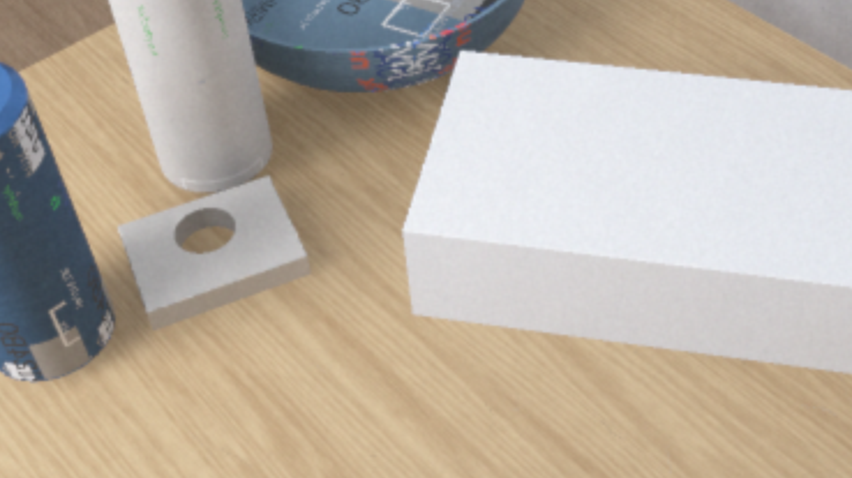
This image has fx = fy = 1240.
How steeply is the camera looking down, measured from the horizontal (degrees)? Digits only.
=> 48
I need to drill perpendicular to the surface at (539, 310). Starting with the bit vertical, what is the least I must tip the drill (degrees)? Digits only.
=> 90
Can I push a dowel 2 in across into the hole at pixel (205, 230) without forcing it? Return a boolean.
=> False
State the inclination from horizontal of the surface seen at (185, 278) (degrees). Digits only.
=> 0
